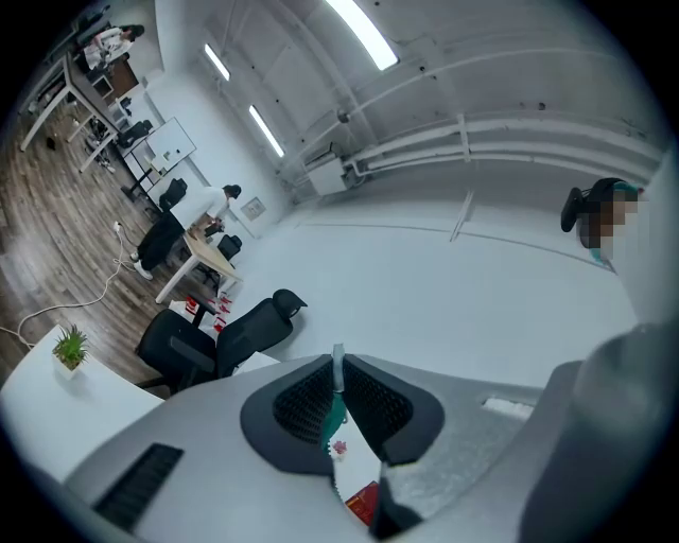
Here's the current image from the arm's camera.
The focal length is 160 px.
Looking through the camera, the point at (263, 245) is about 3400 mm away.
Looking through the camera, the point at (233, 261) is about 3838 mm away.
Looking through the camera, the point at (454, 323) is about 631 mm away.
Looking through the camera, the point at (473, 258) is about 789 mm away.
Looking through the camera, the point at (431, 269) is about 899 mm away.
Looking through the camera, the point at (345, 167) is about 2235 mm away.
